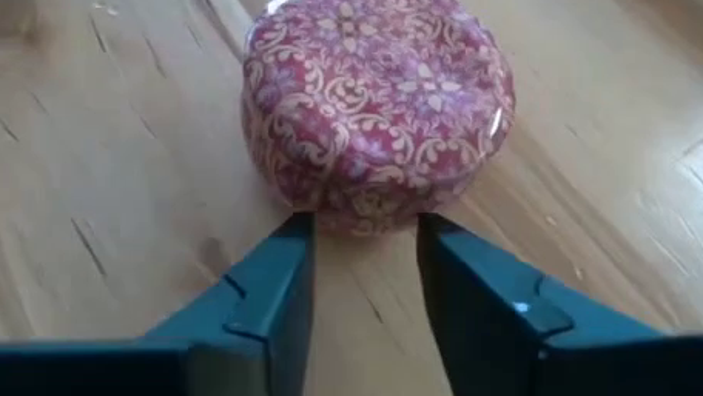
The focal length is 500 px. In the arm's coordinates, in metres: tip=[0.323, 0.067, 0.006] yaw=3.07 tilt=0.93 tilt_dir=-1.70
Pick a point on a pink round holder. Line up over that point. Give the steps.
Pink round holder: pixel (381, 99)
Spot straight below the gripper: (376, 231)
Error right in the picture ≈ -0.001 m
Error up in the picture ≈ 0.020 m
Picture right, in the arm's axes = (cos(yaw), sin(yaw)) = (cos(3.07), sin(3.07)) = (-0.997, 0.072)
Picture up, in the arm's axes = (-sin(yaw), cos(yaw)) = (-0.072, -0.997)
Move = error right * picture right + error up * picture up = -0.001 * (-0.997, 0.072) + 0.020 * (-0.072, -0.997) = (0.000, -0.020) m
New position = tip + move = (0.323, 0.067) + (0.000, -0.020) = (0.323, 0.047) m
Distance to move = sqrt(0.000^2 + (-0.020)^2) = 0.02000 m
Lined up before the move (within 0.02 m)? 0.02000 >= 0.02, so no
